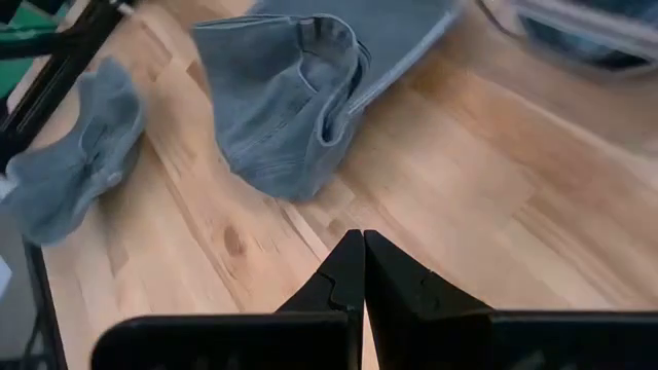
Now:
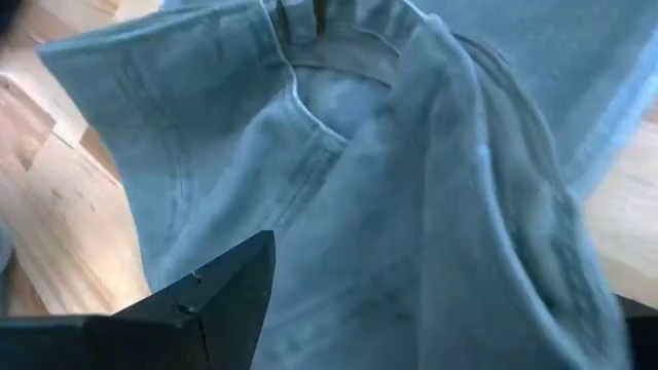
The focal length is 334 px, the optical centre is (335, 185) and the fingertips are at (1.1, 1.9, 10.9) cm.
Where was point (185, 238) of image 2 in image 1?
[236, 126]
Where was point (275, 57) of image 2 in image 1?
[293, 46]
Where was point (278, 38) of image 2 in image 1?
[296, 38]
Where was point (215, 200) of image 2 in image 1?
[252, 111]
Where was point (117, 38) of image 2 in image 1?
[226, 27]
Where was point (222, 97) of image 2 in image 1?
[263, 62]
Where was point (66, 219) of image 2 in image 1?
[173, 112]
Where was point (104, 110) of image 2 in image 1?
[213, 59]
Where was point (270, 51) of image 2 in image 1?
[291, 44]
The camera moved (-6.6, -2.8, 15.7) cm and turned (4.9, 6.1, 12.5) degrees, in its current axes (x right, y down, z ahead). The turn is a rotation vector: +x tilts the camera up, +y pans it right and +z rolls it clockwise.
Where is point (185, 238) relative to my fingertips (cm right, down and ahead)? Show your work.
Match in image 1: (236, 126)
Lens distortion: small
Corrected for the turn = (236, 126) rotated by (-4.9, -6.1, -12.5) degrees = (189, 180)
Parallax in y = 180 - 238 = -58 px
Pixels from centre = 180 - 185 = -5 px
Depth = (focal length * move down - pixels from centre * move ahead) / parallax = (334 * (-2.8) - (-5) * 15.7) / (-58) = (-935.2 - (-78.5)) / (-58) = -856.7 / (-58) = 14.8 cm
Right of the camera = (x - centre x) * depth / focal length = (185 - 335) * 14.8 / 334 = -6.6 cm
Down from the camera = (y - centre y) * depth / focal length = (238 - 185) * 14.8 / 334 = 2.3 cm
Offset = (right, down, depth) - fingertips = (-6.6, 2.3, 14.8) - (1.1, 1.9, 10.9) = (-7.7, 0.4, 3.9) cm
Would closing now pinch that exact spot? no
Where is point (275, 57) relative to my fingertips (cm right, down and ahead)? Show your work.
Match in image 1: (293, 46)
Lens distortion: small
Corrected for the turn = (293, 46) rotated by (-4.9, -6.1, -12.5) degrees = (232, 91)
Parallax in x = 232 - 275 = -43 px
Pixels from centre = 232 - 335 = -103 px
Depth = (focal length * move right - pixels from centre * move ahead) / parallax = (334 * (-6.6) - (-103) * 15.7) / (-43) = (-2204.4 - (-1617.1)) / (-43) = -587.3 / (-43) = 13.7 cm
Right of the camera = (x - centre x) * depth / focal length = (275 - 335) * 13.7 / 334 = -2.5 cm
Down from the camera = (y - centre y) * depth / focal length = (57 - 185) * 13.7 / 334 = -5.3 cm
Offset = (right, down, depth) - fingertips = (-2.5, -5.3, 13.7) - (1.1, 1.9, 10.9) = (-3.6, -7.2, 2.8) cm
Would closing now pinch that exact spot? no
